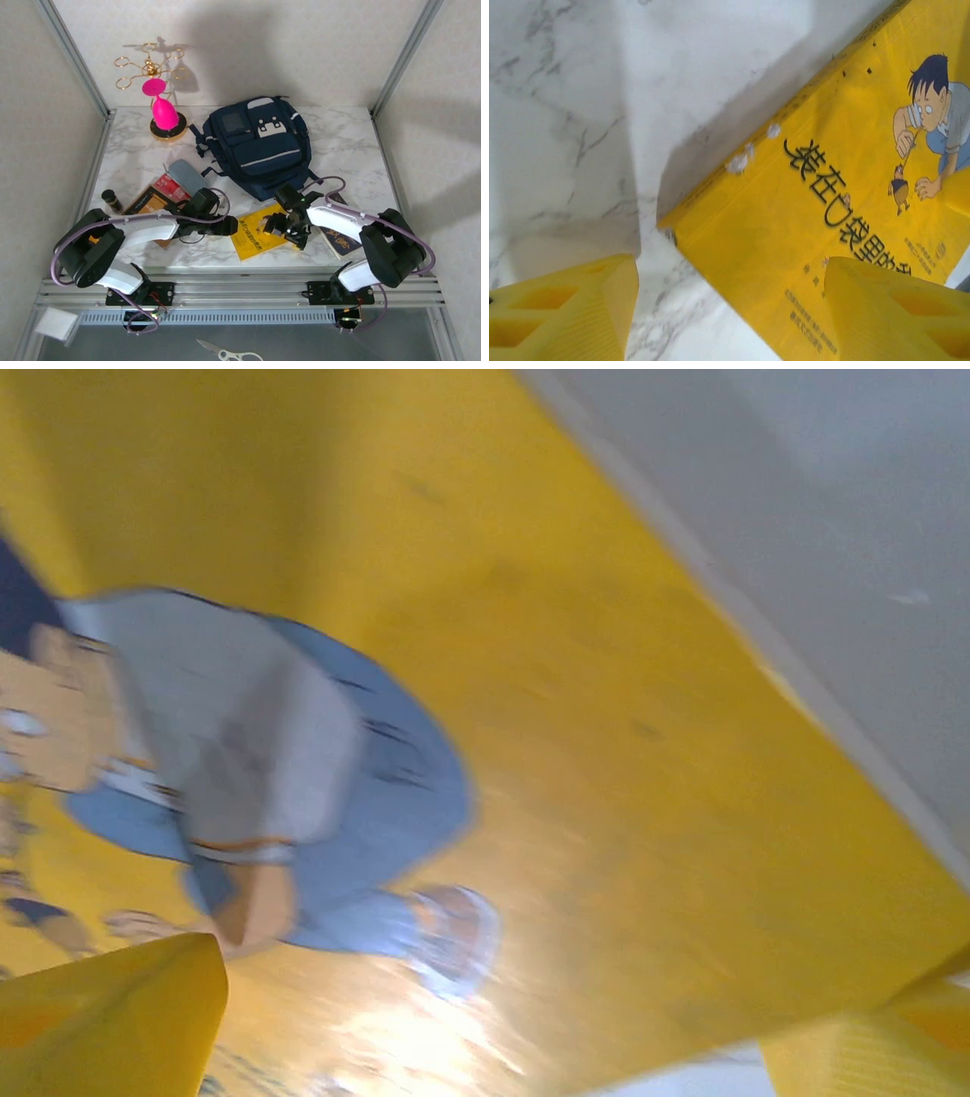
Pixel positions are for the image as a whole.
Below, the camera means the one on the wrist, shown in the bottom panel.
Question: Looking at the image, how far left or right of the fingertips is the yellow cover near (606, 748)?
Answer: 1.3 cm right.

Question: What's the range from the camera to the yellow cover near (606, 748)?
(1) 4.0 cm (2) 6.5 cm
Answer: 2

